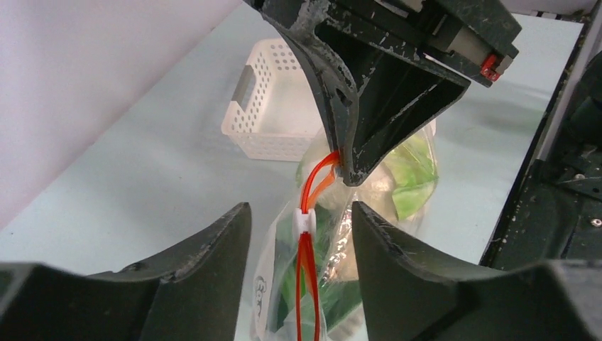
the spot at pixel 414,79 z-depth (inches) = 5.3
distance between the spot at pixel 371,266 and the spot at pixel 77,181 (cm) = 64.6
